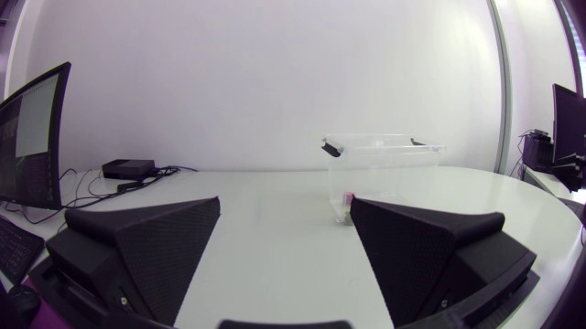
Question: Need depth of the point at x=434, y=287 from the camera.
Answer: roughly 1.6 in

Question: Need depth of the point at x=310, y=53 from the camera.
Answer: roughly 27.4 in

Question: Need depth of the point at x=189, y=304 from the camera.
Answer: roughly 8.0 in

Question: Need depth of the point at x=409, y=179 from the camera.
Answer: roughly 15.7 in

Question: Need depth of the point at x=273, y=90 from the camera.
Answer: roughly 28.8 in

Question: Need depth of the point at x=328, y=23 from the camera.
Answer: roughly 26.1 in

